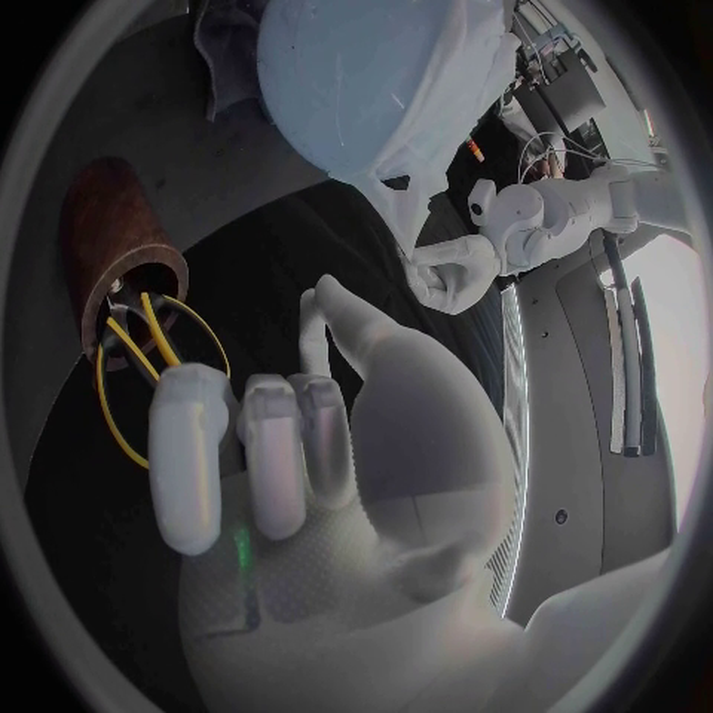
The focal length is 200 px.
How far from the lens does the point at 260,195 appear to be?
254mm

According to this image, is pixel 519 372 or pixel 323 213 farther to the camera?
pixel 519 372

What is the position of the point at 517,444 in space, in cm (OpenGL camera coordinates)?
(122.6, -52.4, -111.1)

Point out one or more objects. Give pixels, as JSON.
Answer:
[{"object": "scissors", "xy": [147, 357]}]

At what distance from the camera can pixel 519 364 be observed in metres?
1.42

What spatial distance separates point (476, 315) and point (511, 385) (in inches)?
25.13

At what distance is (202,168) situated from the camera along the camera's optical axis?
5.50 inches

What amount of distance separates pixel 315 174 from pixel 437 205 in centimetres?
156.5

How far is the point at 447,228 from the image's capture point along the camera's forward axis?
1433mm

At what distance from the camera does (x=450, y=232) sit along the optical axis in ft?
4.74

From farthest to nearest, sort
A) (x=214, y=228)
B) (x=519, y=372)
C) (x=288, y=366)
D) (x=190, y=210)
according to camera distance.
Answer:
(x=519, y=372) → (x=288, y=366) → (x=214, y=228) → (x=190, y=210)

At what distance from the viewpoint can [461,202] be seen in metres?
1.74

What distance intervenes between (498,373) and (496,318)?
535mm

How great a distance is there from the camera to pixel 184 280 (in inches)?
4.36

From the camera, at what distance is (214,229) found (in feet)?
0.72

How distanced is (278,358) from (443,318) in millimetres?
891

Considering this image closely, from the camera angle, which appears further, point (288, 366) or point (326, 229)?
point (326, 229)

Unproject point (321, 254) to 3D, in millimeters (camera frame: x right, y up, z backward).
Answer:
(-104, 289, -672)
